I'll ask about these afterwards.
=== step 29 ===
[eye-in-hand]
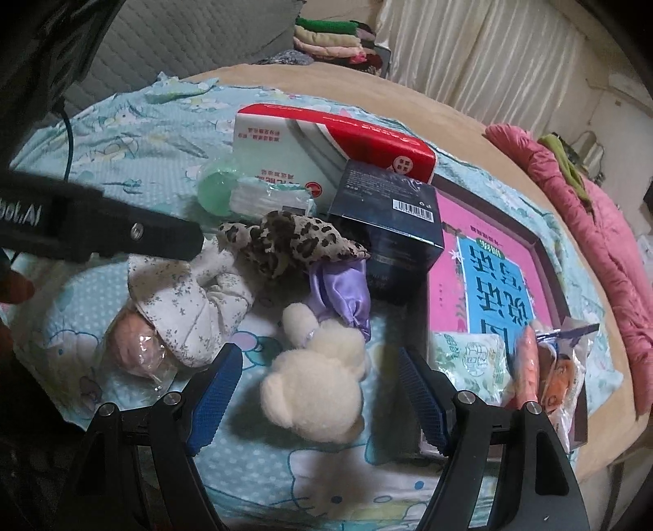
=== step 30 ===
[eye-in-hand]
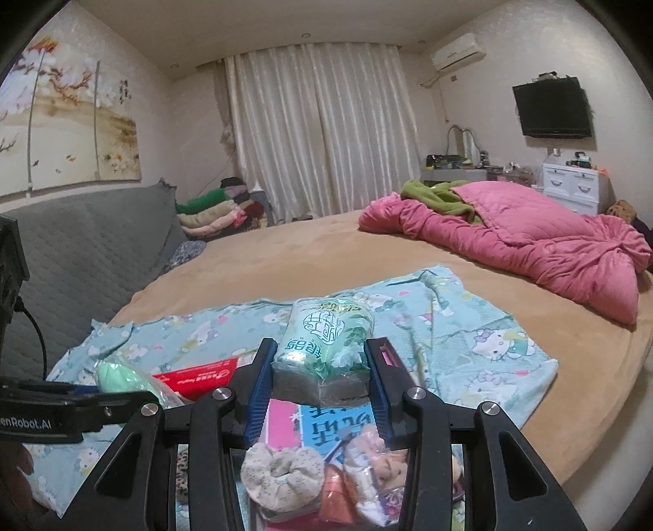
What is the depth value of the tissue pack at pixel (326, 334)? Roughly 124 mm.
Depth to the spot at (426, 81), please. 2455 mm.
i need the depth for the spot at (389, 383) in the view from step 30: It's about 87 mm away.
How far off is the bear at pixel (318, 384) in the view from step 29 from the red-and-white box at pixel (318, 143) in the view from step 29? Close to 174 mm.
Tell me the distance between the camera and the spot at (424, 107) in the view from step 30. 2624 mm.
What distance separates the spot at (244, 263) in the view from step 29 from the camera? That's 153 mm.
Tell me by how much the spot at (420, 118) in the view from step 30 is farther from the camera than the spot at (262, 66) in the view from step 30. Just about 526 mm.
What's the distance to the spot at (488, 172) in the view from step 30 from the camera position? 2108 mm.
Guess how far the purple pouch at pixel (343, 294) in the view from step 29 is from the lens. Approximately 127 mm.
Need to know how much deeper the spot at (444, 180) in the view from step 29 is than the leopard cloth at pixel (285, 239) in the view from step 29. 149 mm more distance.
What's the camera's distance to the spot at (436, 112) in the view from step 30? The depth is 2647 mm.
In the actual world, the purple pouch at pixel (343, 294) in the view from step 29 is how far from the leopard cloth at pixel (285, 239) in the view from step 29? I get 41 mm.
